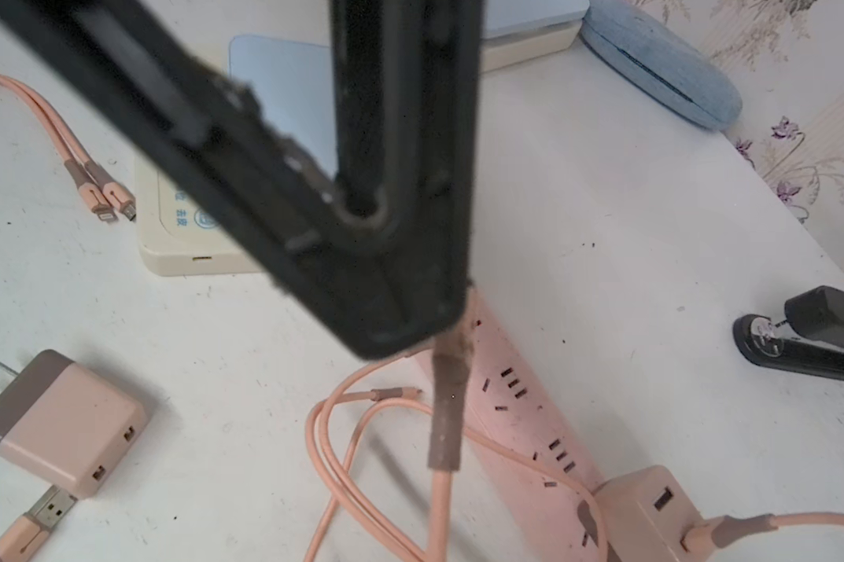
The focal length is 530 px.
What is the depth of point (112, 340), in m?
0.250
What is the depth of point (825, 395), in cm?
39.2
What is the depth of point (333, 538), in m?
0.247
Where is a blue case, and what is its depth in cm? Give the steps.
Pixel: (661, 64)
Edge pixels: (588, 10), (735, 118)
Span in the image = √((735 − 588)² + (118 − 10)²) = 182 px
True span ≈ 15.1 cm
Distance from the camera = focal length × true span / span in the image = 530 × 15.1 / 182 = 44.0 cm
